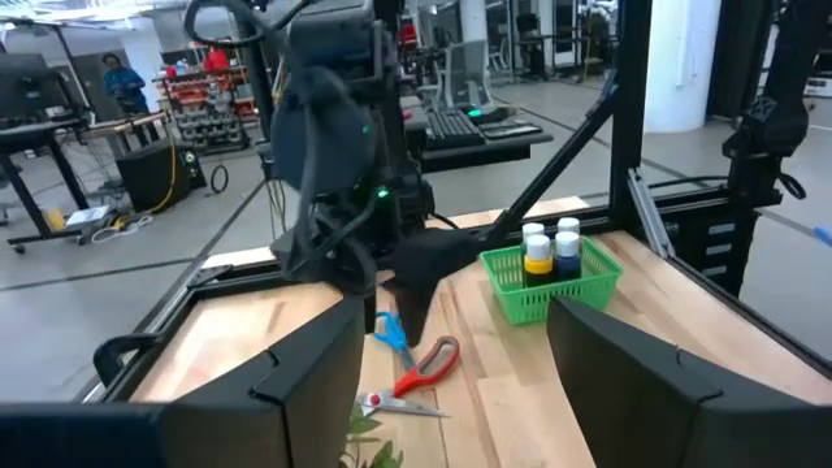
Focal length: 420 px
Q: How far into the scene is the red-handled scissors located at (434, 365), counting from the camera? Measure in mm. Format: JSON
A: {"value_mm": 476}
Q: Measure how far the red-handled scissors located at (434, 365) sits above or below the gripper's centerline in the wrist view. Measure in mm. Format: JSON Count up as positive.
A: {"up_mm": -243}
